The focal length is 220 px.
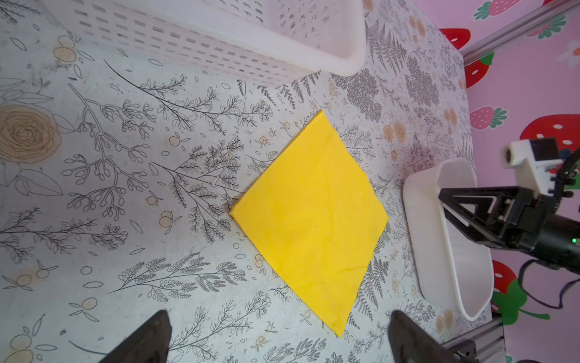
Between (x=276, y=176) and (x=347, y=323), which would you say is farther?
(x=347, y=323)

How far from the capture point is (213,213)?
0.703ft

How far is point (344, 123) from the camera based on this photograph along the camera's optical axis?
35.0 centimetres

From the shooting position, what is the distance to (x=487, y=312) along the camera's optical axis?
0.556 m

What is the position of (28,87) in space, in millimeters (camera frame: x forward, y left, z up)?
(154, 187, 63)

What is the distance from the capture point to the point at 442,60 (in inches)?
24.41

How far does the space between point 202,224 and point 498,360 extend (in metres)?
0.780

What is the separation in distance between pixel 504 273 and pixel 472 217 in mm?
489

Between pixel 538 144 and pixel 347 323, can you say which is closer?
pixel 347 323

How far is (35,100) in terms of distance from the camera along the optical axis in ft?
0.509

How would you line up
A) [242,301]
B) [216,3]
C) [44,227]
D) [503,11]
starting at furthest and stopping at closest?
[503,11]
[216,3]
[242,301]
[44,227]

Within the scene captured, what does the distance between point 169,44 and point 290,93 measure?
154 mm

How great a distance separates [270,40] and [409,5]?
0.571 meters

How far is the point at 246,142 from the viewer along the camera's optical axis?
9.75 inches

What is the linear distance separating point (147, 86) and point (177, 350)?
0.218m

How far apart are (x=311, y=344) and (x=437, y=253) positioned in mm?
233

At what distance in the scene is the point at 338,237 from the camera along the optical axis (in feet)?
0.990

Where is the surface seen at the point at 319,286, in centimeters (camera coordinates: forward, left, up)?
(26.8, -3.5, -12.2)

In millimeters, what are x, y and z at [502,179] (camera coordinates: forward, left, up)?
(649, -592, 4)

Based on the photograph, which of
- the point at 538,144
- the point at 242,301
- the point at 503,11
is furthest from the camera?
the point at 503,11

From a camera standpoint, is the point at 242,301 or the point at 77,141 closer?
the point at 77,141

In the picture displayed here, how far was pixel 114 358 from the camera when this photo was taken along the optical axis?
6.3 centimetres

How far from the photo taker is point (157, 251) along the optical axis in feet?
0.597
